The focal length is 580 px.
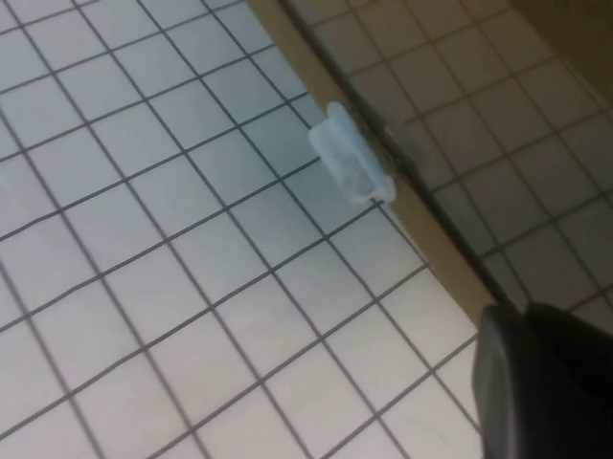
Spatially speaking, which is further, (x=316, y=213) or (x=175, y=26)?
(x=175, y=26)

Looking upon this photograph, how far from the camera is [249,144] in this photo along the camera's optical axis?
0.39m

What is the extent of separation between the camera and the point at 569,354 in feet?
0.30

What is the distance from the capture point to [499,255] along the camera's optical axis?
0.33m

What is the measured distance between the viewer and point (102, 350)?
1.006 feet

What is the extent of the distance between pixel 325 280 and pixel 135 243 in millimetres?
114

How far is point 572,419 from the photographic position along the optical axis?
74mm

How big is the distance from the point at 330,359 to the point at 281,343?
29 mm

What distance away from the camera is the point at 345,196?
37.7 centimetres

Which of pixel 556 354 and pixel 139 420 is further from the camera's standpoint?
pixel 139 420

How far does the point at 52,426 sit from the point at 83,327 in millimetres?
52

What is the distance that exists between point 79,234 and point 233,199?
93 mm

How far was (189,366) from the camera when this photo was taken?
0.31m

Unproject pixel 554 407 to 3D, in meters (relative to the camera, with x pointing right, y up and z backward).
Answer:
(0.034, -0.023, -0.077)

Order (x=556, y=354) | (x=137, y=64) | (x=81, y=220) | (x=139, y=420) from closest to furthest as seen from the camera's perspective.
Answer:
(x=556, y=354) → (x=139, y=420) → (x=81, y=220) → (x=137, y=64)

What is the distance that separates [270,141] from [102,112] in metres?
0.11

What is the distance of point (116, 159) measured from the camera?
369mm

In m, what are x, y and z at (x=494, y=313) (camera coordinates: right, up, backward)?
(0.037, -0.015, -0.110)

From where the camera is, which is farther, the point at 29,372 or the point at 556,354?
the point at 29,372

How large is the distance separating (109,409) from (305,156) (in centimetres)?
19.8

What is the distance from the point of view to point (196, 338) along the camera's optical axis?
1.039 feet

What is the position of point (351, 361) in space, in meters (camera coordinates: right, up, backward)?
(0.029, -0.070, -0.321)

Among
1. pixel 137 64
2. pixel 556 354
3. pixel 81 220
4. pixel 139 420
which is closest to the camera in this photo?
pixel 556 354
